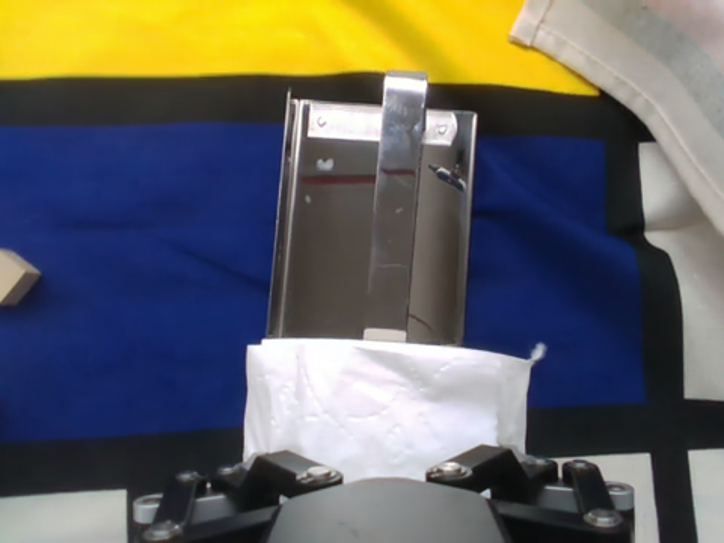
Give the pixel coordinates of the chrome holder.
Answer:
(368, 227)

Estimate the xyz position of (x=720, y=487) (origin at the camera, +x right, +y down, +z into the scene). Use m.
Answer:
(0.187, 0.113, 0.350)

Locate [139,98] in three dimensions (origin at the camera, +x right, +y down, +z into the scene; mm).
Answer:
(-117, -91, 366)

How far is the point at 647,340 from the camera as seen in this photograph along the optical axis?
0.357 meters

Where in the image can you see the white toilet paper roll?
[385,406]

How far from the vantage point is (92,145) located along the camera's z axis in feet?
1.189

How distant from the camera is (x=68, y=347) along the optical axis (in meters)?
0.349

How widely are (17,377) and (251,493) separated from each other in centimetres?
24.7

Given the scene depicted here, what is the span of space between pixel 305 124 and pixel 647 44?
18.3 cm

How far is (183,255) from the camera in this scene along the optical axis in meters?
0.358

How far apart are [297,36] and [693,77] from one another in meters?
0.206

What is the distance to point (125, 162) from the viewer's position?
36.2 cm

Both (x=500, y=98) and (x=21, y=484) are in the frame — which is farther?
(x=500, y=98)

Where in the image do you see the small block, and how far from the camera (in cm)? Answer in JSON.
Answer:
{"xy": [2, 278], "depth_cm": 33.4}

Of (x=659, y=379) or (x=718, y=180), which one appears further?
(x=659, y=379)

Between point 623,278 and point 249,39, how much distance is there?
0.239 meters

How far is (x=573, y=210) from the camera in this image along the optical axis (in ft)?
1.201

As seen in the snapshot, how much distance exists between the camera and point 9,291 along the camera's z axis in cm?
33.4

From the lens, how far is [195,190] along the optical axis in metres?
0.362
